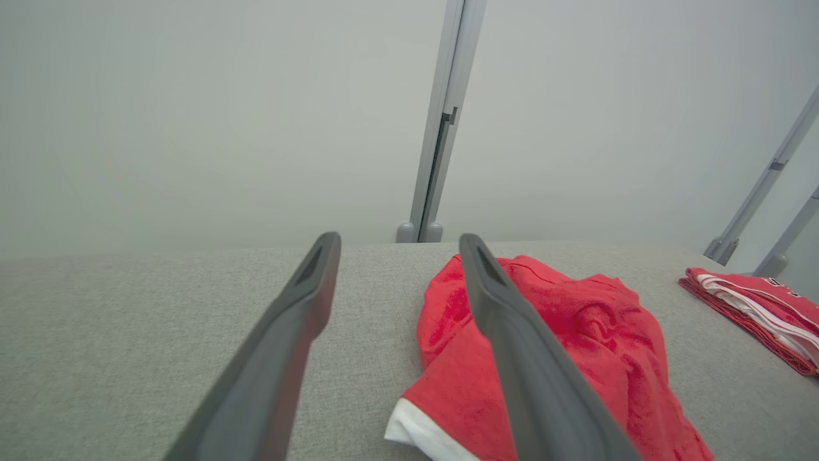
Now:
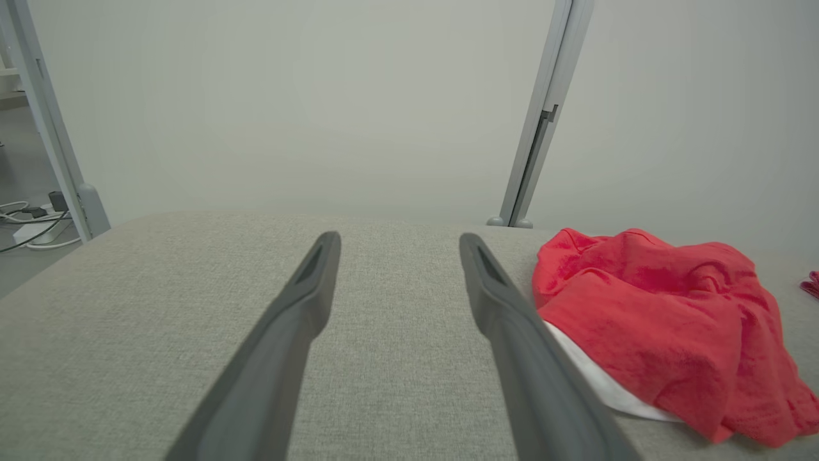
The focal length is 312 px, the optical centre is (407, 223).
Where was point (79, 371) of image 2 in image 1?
out of view
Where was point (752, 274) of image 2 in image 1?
[637, 309]
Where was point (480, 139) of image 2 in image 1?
[380, 143]
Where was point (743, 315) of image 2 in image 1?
[629, 367]
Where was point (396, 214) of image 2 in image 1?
[295, 229]
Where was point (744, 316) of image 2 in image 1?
[629, 368]
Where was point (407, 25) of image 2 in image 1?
[283, 16]
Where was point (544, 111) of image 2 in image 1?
[444, 114]
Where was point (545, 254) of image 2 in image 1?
[432, 292]
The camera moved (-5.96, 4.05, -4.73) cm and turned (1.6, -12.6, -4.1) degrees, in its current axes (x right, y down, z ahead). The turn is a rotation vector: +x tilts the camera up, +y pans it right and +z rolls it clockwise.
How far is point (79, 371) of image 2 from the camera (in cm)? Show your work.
In image 1: out of view, so can't triangulate
Depth ≈ 19.3 cm
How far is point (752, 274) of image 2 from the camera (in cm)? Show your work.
In image 1: (637, 309)
Lens distortion: too large to triangulate
Depth ≈ 21.6 cm
